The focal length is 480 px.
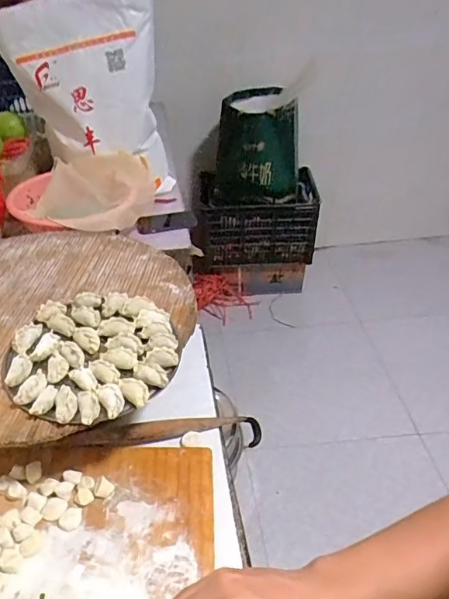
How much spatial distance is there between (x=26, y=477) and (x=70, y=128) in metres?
0.921

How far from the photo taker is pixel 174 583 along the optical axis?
1.955 feet

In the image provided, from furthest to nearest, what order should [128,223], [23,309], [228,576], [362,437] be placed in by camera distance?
[362,437]
[128,223]
[23,309]
[228,576]

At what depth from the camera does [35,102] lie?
1.286 m

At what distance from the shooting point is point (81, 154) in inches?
51.84

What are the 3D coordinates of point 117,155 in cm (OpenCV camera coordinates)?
(-28.4, -37.2, 131.1)

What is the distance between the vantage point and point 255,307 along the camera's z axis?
233.5cm

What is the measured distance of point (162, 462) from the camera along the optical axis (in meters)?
0.740

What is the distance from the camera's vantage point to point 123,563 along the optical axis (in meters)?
0.612

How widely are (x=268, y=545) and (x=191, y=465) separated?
0.753 meters

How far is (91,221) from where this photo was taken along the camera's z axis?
1075 millimetres

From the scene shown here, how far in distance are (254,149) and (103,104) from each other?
2.695 ft

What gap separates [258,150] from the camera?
6.395 feet

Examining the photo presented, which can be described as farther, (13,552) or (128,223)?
(128,223)

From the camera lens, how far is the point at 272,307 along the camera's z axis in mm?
2374

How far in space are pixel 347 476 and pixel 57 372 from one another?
1.181 metres

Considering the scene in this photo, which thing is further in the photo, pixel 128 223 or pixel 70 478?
pixel 128 223

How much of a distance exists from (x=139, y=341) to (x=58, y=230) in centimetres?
47.3

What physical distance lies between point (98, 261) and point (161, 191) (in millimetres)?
579

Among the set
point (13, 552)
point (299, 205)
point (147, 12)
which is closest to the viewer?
point (13, 552)

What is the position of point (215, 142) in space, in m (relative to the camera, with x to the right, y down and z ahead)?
(-0.050, -0.707, 2.334)

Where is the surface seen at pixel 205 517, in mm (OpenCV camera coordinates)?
(-27, 308, 653)

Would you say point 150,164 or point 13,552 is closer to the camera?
point 13,552
